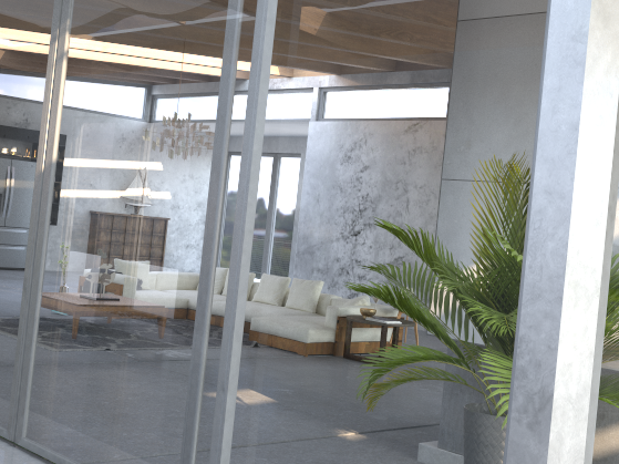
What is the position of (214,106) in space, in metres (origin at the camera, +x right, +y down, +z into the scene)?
(-0.42, -0.56, 4.38)

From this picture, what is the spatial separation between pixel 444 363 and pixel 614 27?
127 centimetres

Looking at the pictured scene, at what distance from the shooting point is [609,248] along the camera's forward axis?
10.3 ft

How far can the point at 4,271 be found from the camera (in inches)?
228

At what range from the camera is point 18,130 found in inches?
228

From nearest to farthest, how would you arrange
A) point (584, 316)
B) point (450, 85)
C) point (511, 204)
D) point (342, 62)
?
point (584, 316) < point (511, 204) < point (450, 85) < point (342, 62)

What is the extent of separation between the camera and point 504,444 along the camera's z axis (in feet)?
10.5

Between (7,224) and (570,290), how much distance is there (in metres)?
3.82

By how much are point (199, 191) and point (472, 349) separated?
162 centimetres

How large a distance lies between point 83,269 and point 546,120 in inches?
113

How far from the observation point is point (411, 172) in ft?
11.7

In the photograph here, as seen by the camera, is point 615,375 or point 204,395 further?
point 204,395

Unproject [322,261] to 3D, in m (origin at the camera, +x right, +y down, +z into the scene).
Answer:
(0.05, 0.12, 3.90)

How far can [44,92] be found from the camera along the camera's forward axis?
5569 mm

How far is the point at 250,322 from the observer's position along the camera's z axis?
4.22 m

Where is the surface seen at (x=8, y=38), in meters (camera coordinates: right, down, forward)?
(-1.80, -1.16, 5.99)

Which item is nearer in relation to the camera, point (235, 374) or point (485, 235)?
point (485, 235)

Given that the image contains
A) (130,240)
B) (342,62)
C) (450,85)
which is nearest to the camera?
(450,85)

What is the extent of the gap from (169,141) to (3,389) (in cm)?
199

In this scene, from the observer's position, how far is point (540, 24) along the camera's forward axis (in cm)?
319

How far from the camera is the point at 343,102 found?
3878mm

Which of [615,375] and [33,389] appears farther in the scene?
[33,389]

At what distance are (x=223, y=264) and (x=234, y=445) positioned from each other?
774mm
